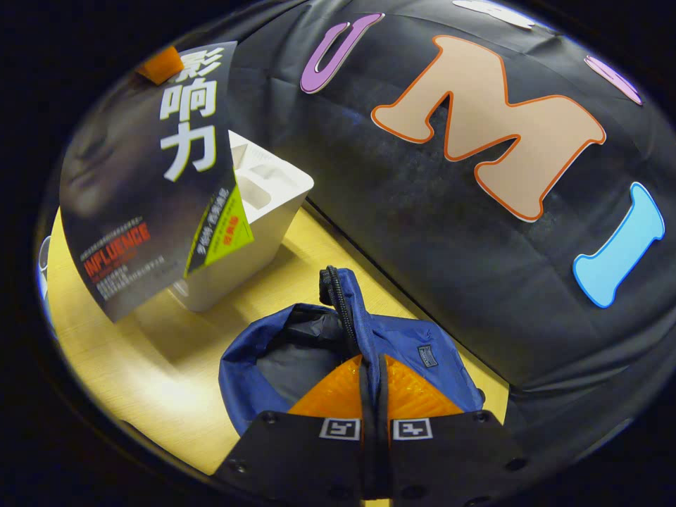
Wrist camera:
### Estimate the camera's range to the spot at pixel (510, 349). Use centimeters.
37.7 cm

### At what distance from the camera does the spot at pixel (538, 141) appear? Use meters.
0.206 m

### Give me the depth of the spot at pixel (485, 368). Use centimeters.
44.3 cm

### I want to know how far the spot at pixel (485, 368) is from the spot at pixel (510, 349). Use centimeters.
11.9 cm

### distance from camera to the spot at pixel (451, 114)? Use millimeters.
275 mm

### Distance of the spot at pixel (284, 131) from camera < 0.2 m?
no

